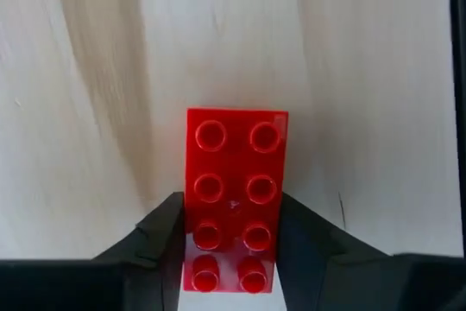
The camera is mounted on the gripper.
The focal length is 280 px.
Q: What would the red block measure tip to tip? Round it.
A: It measures roughly 6 centimetres.
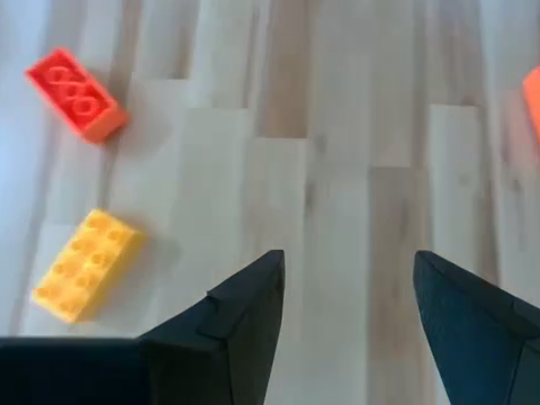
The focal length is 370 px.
Q: What would the yellow-orange block at pixel (96, 257) measure tip to tip? Round it.
A: It measures roughly 7 centimetres.
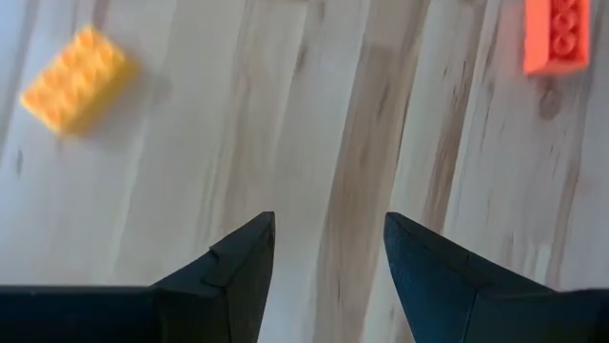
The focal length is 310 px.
Q: What would the yellow brick measure tip to tip? Round it.
A: It measures roughly 6 centimetres.
